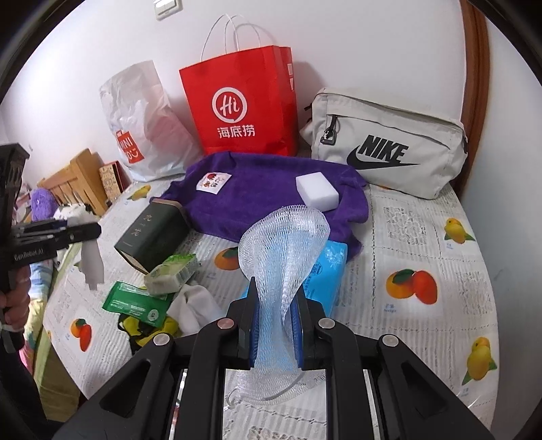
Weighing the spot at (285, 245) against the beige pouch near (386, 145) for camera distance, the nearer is the spot at (285, 245).
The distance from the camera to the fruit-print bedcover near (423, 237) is 11.1 in.
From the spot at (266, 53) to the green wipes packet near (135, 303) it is 18.2 in.
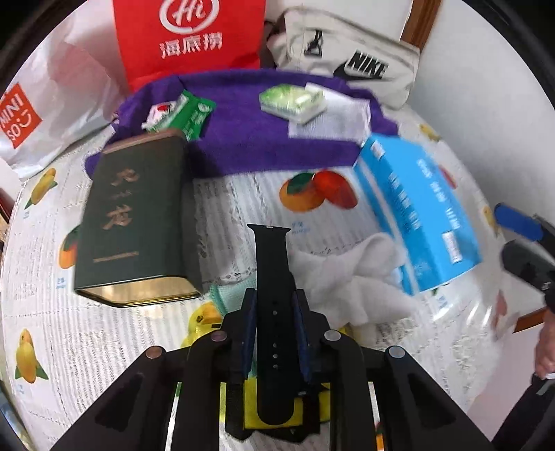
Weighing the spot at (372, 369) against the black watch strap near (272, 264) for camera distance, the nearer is the spot at (372, 369).
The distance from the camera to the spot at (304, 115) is 8.8 in.
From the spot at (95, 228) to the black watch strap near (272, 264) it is 4.5 in.
